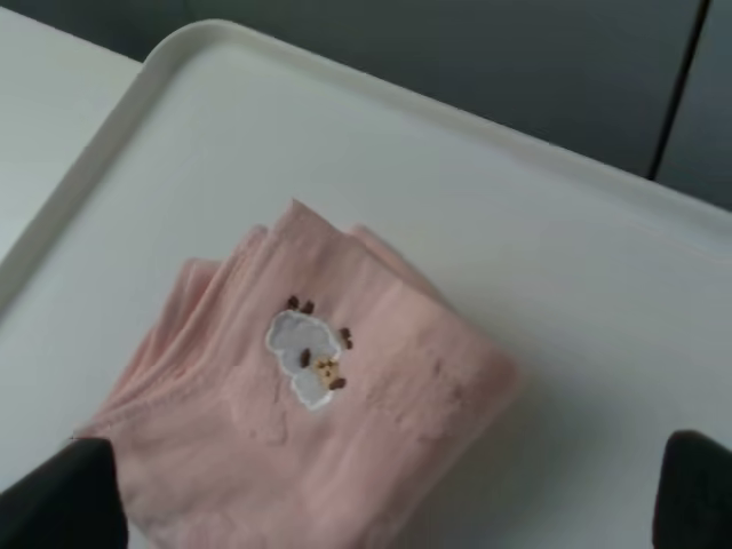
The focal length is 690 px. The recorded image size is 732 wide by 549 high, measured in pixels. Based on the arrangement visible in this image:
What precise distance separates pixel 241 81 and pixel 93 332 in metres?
0.141

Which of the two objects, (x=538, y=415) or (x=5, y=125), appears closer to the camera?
(x=538, y=415)

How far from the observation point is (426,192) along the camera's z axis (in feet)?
0.972

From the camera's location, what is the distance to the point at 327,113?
0.328m

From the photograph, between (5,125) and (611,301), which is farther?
(5,125)

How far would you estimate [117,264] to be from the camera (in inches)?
13.20

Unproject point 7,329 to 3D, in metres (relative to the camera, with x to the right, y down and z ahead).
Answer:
(-0.175, 0.026, 0.340)

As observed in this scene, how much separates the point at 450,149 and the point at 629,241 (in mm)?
84

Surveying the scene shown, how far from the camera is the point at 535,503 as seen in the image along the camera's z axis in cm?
24.9

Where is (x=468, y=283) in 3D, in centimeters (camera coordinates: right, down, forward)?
(4.0, 0.2, 27.9)

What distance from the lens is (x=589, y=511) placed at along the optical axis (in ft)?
0.786

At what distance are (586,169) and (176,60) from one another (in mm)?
218

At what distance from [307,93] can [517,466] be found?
196mm

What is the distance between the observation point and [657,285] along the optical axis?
262 mm

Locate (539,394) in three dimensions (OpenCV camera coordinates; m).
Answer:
(0.063, 0.044, 0.261)

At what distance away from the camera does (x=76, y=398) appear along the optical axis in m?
0.320

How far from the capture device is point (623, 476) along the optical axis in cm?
23.9

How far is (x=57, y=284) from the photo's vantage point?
13.44 inches

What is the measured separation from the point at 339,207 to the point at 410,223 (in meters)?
0.034

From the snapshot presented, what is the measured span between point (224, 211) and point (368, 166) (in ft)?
0.235
